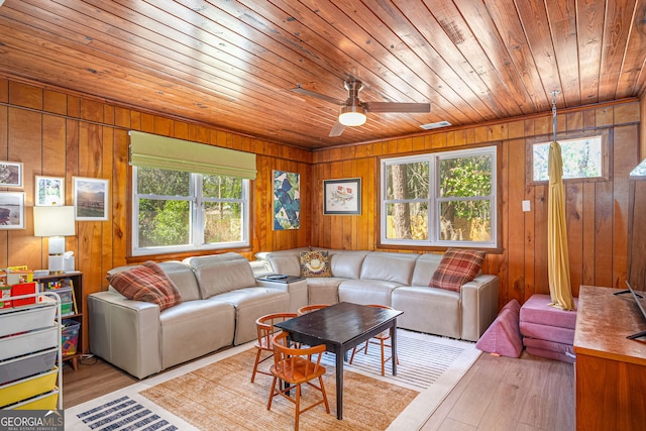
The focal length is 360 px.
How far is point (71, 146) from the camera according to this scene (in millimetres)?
3330

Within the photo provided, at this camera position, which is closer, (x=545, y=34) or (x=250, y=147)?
(x=545, y=34)

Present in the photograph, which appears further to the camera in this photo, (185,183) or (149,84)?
(185,183)

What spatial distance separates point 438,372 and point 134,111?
3.89 m

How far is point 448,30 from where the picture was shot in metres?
2.22

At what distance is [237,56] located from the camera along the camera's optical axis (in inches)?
100

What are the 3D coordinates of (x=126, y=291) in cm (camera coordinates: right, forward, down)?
(-173, 315, 67)

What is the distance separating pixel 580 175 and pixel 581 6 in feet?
7.95

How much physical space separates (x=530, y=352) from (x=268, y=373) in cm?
245

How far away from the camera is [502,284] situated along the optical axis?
4.32 metres

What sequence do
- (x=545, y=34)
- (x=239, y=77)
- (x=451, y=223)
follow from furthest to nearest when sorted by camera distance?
1. (x=451, y=223)
2. (x=239, y=77)
3. (x=545, y=34)

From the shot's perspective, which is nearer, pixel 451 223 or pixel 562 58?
pixel 562 58

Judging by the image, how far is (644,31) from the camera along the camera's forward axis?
87.7 inches

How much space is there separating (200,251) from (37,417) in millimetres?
2404

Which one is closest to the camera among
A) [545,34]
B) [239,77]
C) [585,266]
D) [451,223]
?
[545,34]

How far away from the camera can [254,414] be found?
239 centimetres

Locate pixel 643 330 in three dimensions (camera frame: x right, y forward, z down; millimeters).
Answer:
(1804, 2014, 648)

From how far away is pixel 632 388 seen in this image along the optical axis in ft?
5.42

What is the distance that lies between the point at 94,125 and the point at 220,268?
1.93 metres

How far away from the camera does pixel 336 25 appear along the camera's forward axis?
84.8 inches

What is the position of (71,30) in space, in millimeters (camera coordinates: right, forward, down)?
(-1547, 2197, -1134)

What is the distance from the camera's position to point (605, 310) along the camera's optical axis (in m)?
2.49

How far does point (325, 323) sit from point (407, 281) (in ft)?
6.78
